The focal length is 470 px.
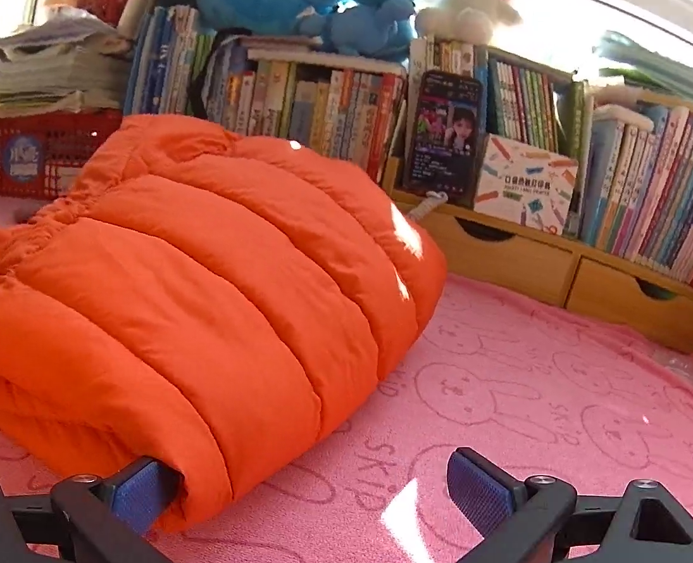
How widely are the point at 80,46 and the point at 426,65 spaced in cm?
45.7

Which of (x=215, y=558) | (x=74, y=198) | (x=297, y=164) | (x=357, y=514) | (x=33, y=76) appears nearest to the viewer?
(x=215, y=558)

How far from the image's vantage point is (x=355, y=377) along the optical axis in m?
0.218

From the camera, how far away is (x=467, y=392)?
12.50 inches

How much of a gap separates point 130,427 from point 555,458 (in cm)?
24.6

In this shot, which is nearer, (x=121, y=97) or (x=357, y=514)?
(x=357, y=514)

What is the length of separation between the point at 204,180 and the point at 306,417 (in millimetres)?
144

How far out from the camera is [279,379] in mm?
177

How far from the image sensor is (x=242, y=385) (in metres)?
0.163

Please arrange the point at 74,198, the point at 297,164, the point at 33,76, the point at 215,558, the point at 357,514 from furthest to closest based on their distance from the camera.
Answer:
the point at 33,76, the point at 297,164, the point at 74,198, the point at 357,514, the point at 215,558

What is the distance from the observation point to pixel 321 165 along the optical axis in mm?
303

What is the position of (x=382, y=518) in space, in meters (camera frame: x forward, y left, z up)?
(0.191, -0.017, -0.105)

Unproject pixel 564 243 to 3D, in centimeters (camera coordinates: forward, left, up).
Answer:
(52.6, -26.0, 5.1)

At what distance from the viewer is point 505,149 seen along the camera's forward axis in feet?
1.684

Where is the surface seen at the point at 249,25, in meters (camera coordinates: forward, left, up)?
(0.550, 0.121, 0.340)

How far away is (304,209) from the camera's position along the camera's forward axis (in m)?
0.257

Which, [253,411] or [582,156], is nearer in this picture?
[253,411]

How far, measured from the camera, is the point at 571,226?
54.9cm

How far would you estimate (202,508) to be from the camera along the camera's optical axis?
0.134 metres

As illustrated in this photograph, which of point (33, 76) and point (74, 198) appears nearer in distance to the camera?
point (74, 198)

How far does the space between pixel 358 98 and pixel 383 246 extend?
0.352 m

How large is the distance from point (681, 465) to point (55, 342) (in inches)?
15.75

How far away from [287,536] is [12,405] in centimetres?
12.9
